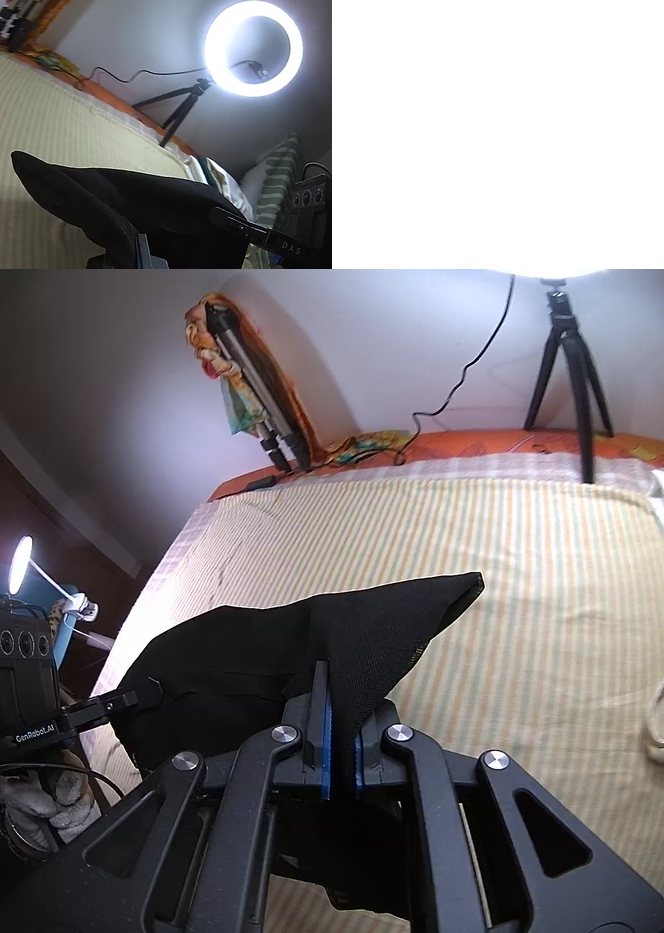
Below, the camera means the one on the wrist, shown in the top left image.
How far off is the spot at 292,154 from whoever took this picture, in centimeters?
Roughly 86.1 centimeters.
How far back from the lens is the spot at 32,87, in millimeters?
Roughly 295 millimeters.
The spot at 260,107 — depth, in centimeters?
Roughly 71.4 centimeters.
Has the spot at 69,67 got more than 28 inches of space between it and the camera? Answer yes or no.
No.
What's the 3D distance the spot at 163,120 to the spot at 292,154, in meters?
Roughly 0.629 meters.
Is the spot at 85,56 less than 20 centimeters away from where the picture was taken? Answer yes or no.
No.
